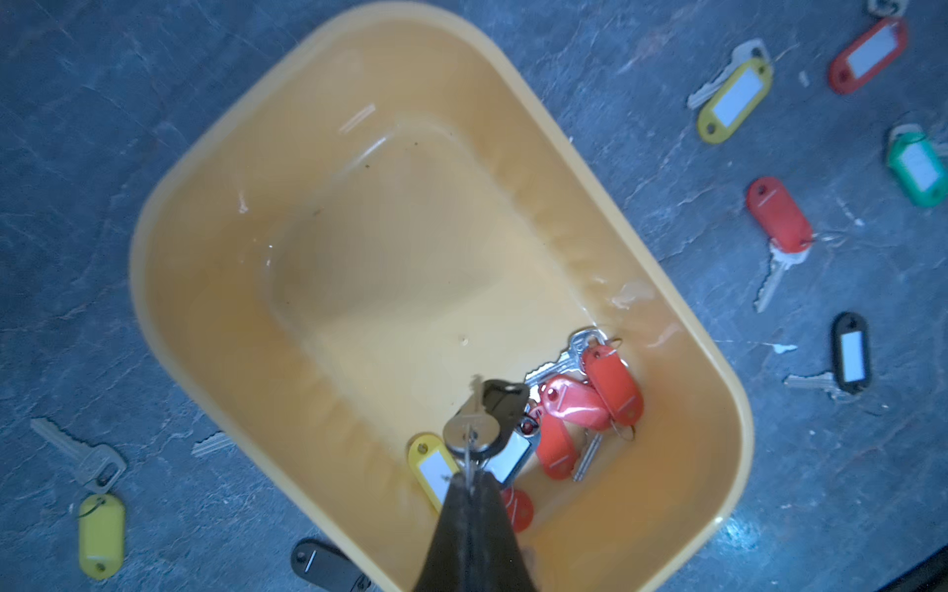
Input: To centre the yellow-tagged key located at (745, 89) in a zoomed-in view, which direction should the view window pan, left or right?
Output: Right
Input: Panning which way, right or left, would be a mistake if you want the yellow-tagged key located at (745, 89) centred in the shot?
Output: Left
